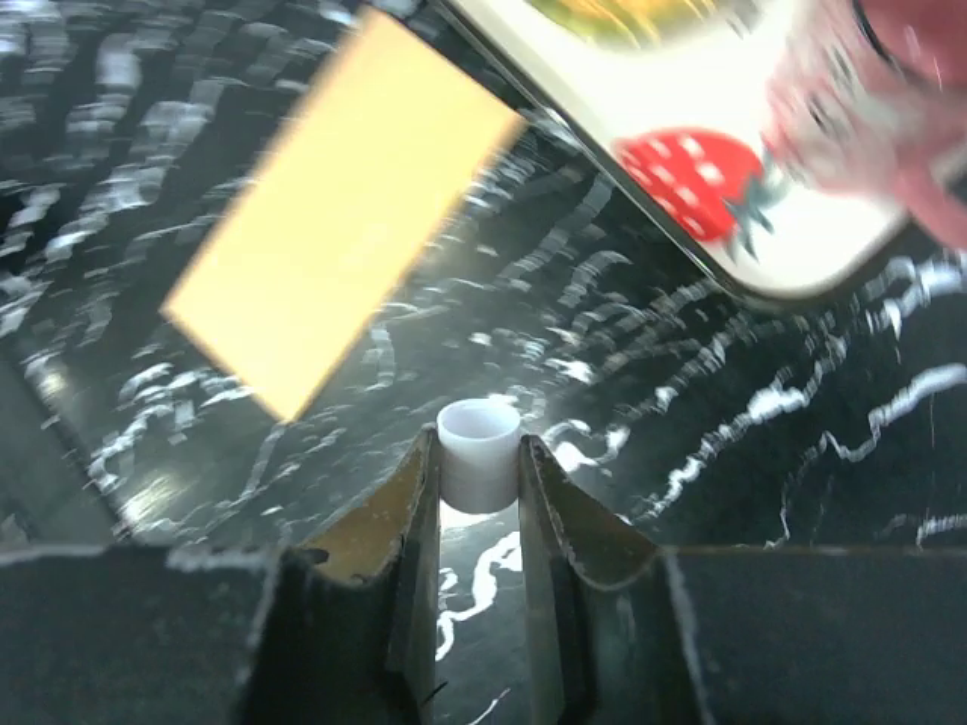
How far from the camera would you say the small white cap at (479, 435) is? Use a full sentence. The small white cap at (479, 435) lies at roughly 137 mm from the camera.
